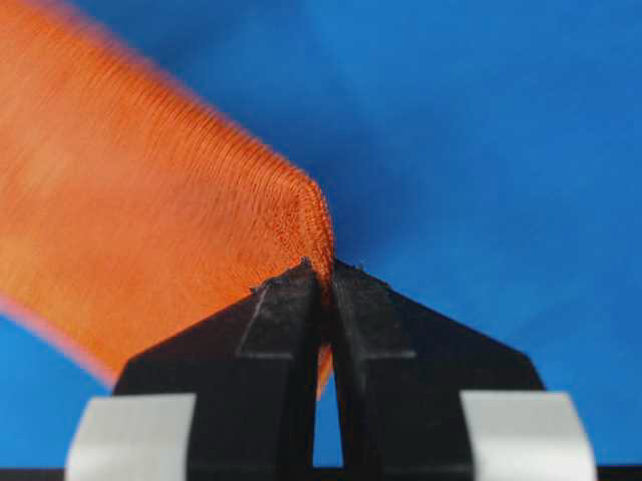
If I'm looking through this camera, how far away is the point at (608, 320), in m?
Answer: 0.293m
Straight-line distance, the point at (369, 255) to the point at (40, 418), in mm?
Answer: 161mm
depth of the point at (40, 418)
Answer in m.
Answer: 0.282m
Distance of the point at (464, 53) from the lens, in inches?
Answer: 12.6in
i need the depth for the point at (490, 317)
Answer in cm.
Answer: 29.4cm
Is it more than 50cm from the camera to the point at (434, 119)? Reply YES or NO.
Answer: NO
